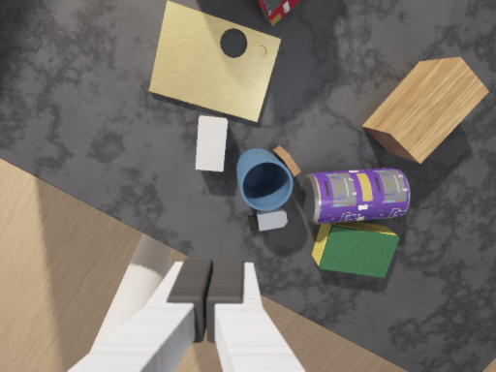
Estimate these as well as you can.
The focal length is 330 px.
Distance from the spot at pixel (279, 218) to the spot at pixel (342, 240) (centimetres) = 8.9 cm
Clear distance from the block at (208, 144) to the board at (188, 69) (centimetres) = 0.6 cm
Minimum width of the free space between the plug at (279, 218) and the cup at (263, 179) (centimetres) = 3.3 cm
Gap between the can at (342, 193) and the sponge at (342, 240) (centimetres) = 0.6 cm
